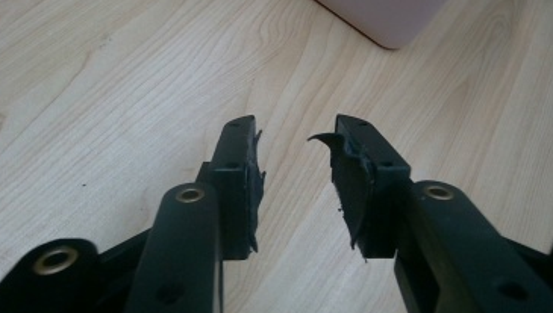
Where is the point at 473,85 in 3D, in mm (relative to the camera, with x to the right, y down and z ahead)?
(174, -63, 290)

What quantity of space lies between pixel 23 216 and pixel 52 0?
0.512 feet

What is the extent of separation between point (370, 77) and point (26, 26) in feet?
0.82

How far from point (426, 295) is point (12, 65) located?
25.5cm

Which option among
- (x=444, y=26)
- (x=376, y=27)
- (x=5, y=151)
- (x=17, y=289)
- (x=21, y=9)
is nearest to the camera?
(x=17, y=289)

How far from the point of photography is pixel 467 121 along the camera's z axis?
0.27 meters

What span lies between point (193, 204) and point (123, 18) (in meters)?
0.22

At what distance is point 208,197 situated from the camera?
0.256 ft

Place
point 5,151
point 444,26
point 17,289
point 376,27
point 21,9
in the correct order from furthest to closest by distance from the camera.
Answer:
1. point 444,26
2. point 376,27
3. point 21,9
4. point 5,151
5. point 17,289

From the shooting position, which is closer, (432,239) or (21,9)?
(432,239)

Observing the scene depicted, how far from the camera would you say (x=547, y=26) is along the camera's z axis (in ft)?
1.16

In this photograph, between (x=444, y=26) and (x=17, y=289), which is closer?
(x=17, y=289)

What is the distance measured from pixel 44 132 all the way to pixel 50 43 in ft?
0.22

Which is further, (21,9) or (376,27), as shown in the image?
(376,27)

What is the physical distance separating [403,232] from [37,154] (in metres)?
0.20

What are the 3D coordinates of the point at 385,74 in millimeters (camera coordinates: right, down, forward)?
(90, -68, 271)

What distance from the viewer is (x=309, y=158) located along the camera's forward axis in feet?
0.73

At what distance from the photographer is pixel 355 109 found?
25.0 cm

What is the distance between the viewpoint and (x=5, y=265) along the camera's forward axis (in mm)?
163

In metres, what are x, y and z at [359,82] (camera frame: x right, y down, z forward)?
(0.066, -0.059, 0.261)

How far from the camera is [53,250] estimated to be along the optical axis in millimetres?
63

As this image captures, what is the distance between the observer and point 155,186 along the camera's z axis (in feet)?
0.64

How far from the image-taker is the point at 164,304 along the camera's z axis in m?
0.05
